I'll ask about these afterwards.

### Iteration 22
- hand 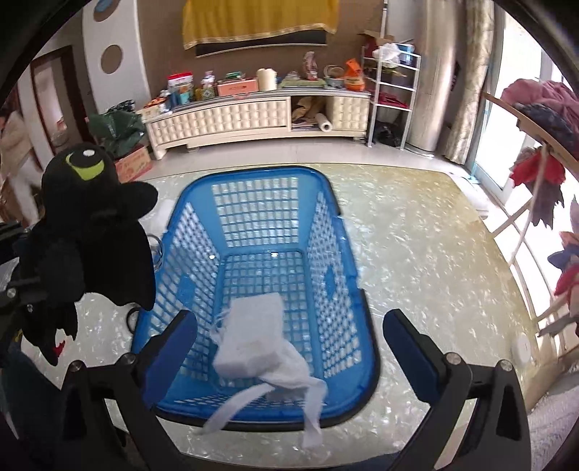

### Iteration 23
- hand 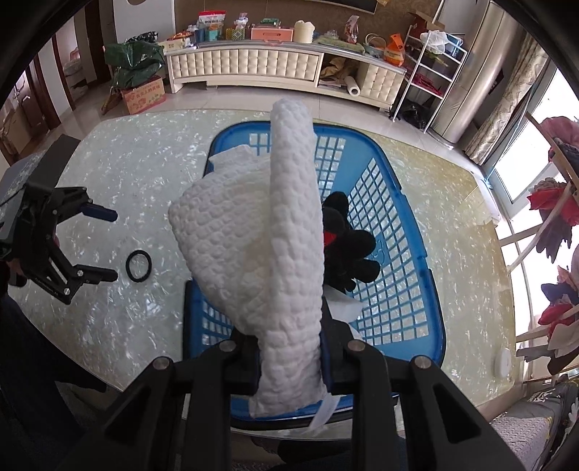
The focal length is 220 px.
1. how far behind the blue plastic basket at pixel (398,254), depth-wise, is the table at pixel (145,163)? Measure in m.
0.156
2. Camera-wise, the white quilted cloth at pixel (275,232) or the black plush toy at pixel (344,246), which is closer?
white quilted cloth
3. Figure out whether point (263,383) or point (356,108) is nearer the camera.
point (263,383)
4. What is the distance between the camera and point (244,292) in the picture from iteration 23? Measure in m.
0.081
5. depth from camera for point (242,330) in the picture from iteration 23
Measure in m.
0.082
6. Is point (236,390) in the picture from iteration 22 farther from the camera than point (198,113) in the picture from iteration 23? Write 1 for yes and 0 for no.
0
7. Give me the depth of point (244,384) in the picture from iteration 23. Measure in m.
0.062
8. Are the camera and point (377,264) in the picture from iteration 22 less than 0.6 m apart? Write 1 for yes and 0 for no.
1
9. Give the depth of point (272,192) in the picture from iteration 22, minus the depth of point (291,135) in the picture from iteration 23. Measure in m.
0.199
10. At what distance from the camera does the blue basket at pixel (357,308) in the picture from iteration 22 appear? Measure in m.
0.145
